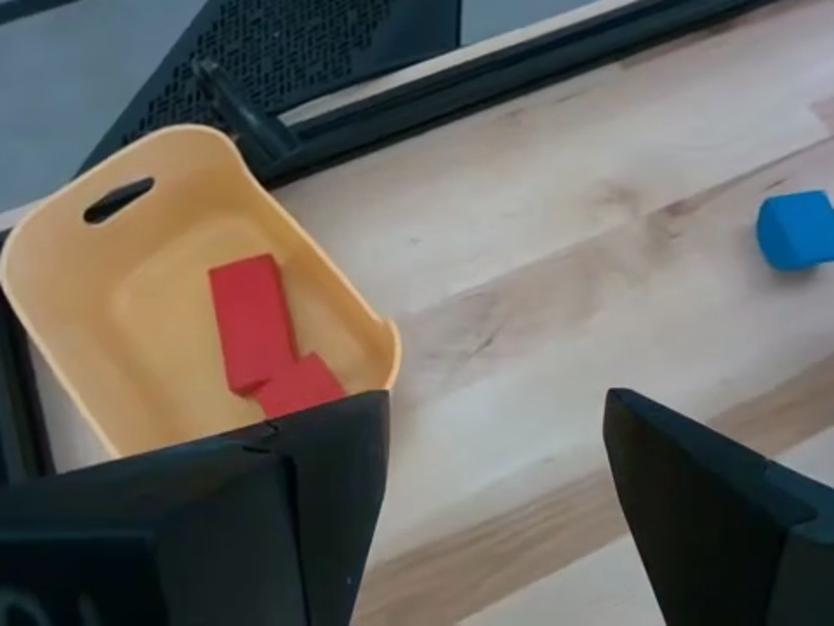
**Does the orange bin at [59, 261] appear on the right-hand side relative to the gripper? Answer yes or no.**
no

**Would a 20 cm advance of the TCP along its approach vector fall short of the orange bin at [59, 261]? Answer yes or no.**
no

